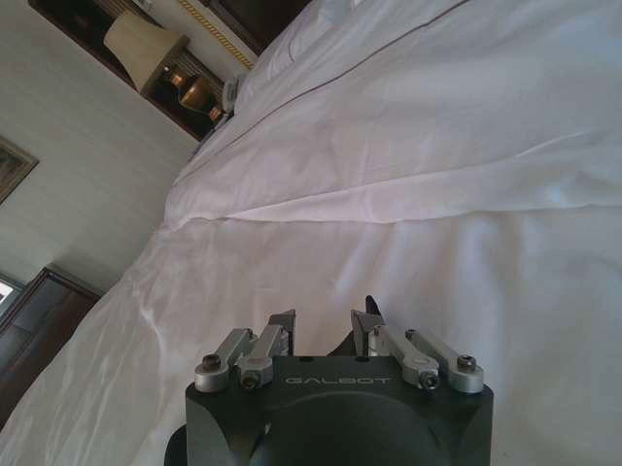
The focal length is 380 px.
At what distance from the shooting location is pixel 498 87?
235 millimetres

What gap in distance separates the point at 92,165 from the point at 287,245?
3200 millimetres

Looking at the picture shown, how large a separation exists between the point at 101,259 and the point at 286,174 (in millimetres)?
3094

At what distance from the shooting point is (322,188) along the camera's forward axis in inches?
15.14

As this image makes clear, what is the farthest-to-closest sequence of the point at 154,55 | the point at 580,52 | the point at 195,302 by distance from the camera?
the point at 154,55 > the point at 195,302 > the point at 580,52

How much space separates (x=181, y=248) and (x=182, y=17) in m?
1.778

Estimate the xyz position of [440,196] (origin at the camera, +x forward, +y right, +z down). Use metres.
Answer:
(0.249, 0.087, -0.026)

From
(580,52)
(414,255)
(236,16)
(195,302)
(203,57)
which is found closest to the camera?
(580,52)

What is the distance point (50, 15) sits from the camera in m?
2.799

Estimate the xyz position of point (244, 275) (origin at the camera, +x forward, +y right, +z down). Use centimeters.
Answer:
(44.0, -7.3, 4.5)

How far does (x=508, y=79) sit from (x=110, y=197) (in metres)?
3.378

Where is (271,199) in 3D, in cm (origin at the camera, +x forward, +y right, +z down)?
(50.3, -4.7, -4.8)

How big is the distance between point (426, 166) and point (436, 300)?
0.293ft

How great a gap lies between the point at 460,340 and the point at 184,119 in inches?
136.64

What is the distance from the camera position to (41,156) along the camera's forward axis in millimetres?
2881

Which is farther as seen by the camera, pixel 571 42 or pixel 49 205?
pixel 49 205

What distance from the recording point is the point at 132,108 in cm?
320.5

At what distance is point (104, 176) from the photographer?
3.095 meters

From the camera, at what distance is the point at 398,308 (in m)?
0.254

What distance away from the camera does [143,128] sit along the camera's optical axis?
10.652 feet

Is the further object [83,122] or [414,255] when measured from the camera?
[83,122]

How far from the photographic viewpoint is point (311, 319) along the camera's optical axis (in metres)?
0.311

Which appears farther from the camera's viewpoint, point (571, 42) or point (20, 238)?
point (20, 238)
